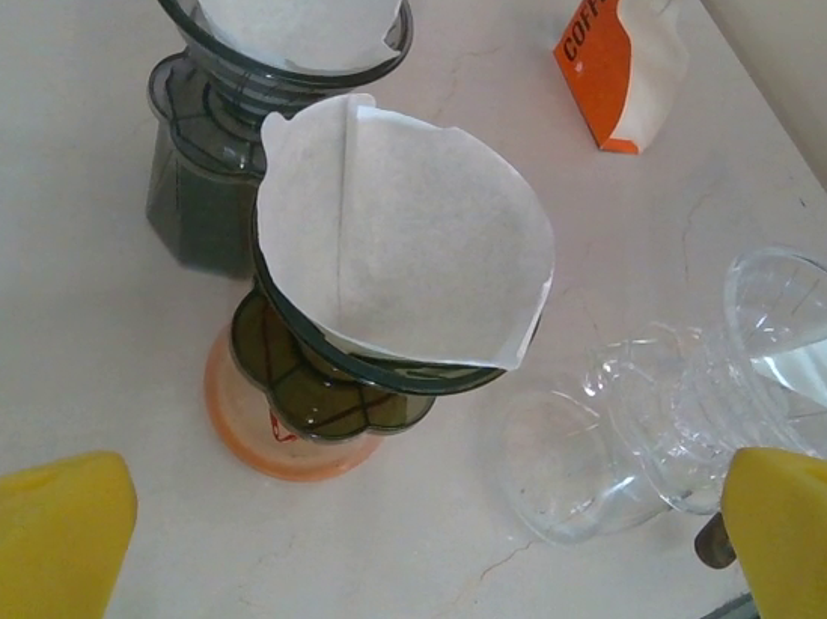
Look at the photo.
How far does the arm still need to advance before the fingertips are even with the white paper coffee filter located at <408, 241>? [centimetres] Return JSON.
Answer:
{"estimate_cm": 14.5}
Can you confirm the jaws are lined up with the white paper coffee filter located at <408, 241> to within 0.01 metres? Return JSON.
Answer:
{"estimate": false}
